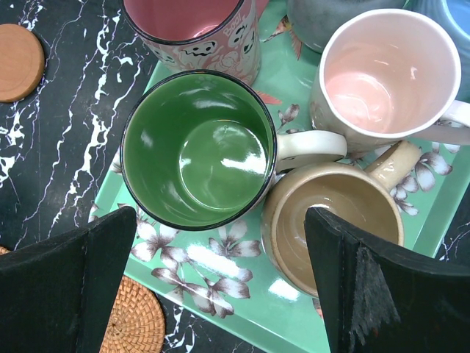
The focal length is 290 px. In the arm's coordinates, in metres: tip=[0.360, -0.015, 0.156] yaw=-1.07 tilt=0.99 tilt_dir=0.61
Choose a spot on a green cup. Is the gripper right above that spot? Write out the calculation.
Green cup: pixel (203, 150)
Spot straight below the gripper: (227, 211)
Gap right in the picture ~ -0.039 m
Gap up in the picture ~ 0.058 m
Picture right, in the arm's axes = (cos(yaw), sin(yaw)) = (cos(-1.07), sin(-1.07)) = (0.480, -0.877)
Picture up, in the arm's axes = (-sin(yaw), cos(yaw)) = (0.877, 0.480)
Move = gap right * picture right + gap up * picture up = -0.039 * (0.480, -0.877) + 0.058 * (0.877, 0.480) = (0.032, 0.062) m
Target = tip + move = (0.360, -0.015) + (0.032, 0.062) = (0.392, 0.047) m
Distance to move = sqrt(0.032**2 + 0.062**2) = 0.070 m
Lined up (within 0.02 m)? 0.070 >= 0.02, so no
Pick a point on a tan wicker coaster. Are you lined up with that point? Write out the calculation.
Tan wicker coaster: pixel (136, 325)
Spot straight below the gripper: (227, 211)
Gap right in the picture ~ -0.112 m
Gap up in the picture ~ -0.117 m
Picture right, in the arm's axes = (cos(yaw), sin(yaw)) = (cos(-1.07), sin(-1.07)) = (0.480, -0.877)
Picture up, in the arm's axes = (-sin(yaw), cos(yaw)) = (0.877, 0.480)
Move = gap right * picture right + gap up * picture up = -0.112 * (0.480, -0.877) + (-0.117) * (0.877, 0.480) = (-0.156, 0.042) m
Target = tip + move = (0.360, -0.015) + (-0.156, 0.042) = (0.204, 0.027) m
Distance to move = sqrt((-0.156)**2 + 0.042**2) = 0.162 m
Lined up (within 0.02 m)? 0.162 >= 0.02, so no
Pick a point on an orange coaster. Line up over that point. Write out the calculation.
Orange coaster: pixel (22, 54)
Spot straight below the gripper: (227, 211)
Gap right in the picture ~ -0.253 m
Gap up in the picture ~ 0.175 m
Picture right, in the arm's axes = (cos(yaw), sin(yaw)) = (cos(-1.07), sin(-1.07)) = (0.480, -0.877)
Picture up, in the arm's axes = (-sin(yaw), cos(yaw)) = (0.877, 0.480)
Move = gap right * picture right + gap up * picture up = -0.253 * (0.480, -0.877) + 0.175 * (0.877, 0.480) = (0.032, 0.306) m
Target = tip + move = (0.360, -0.015) + (0.032, 0.306) = (0.392, 0.291) m
Distance to move = sqrt(0.032**2 + 0.306**2) = 0.308 m
Already lined up (within 0.02 m)? 0.308 >= 0.02, so no
